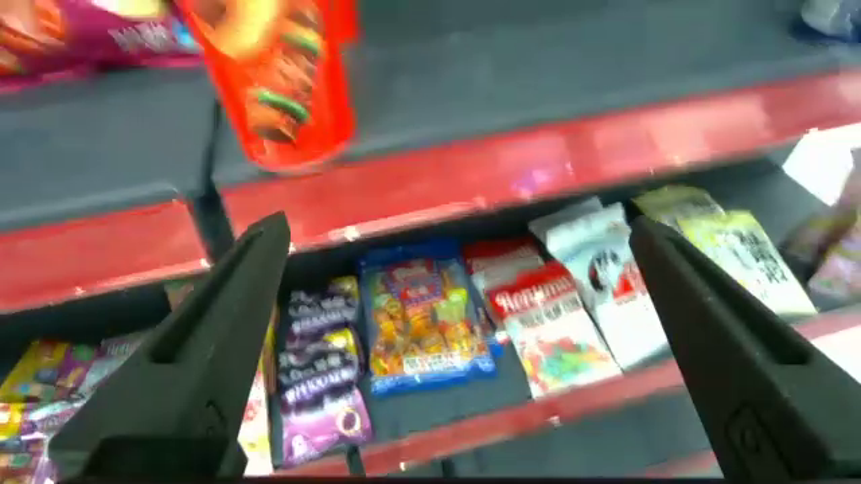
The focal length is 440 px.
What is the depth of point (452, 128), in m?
0.238
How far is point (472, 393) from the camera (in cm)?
56.7
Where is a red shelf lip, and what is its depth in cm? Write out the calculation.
Position in the image: (90, 256)
Opposite edges: (91, 217), (104, 290)
Size in the image = sqrt((104 - 91)^2 + (290 - 217)^2) = 74 px
Physical size ≈ 4.1 cm
Depth = focal length * physical size / size in the image = 440 * 4.1 / 74 = 24.4 cm
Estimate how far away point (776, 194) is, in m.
0.777
